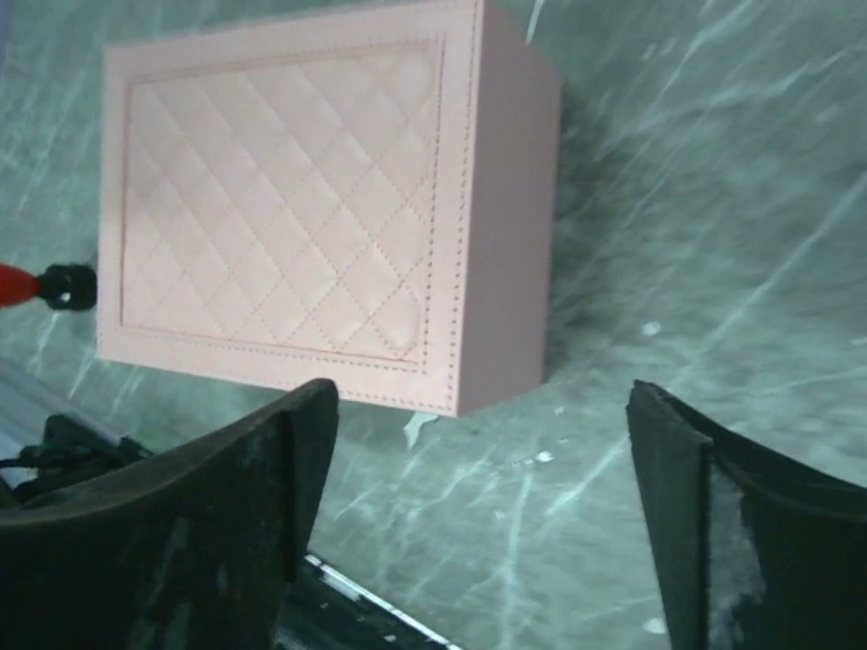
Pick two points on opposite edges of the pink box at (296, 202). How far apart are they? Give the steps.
Real size ≈ 24.5 cm
Edges: (102, 196), (552, 210)
Apparent size = sqrt((552 - 102)^2 + (210 - 196)^2) = 450 px
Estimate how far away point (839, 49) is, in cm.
27.4
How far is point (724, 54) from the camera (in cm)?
29.4
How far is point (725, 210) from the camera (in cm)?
29.6
